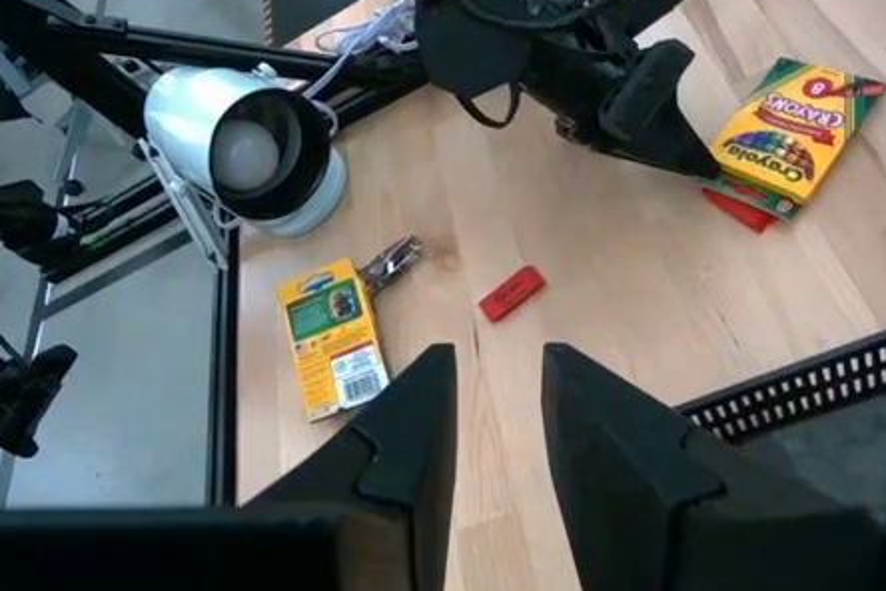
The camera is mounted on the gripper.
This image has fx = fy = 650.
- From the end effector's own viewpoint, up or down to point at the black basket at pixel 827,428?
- Camera frame says down.
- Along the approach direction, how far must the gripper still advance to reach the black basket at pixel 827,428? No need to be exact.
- Approximately 20 cm.
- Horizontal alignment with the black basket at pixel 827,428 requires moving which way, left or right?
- Right, that's it.
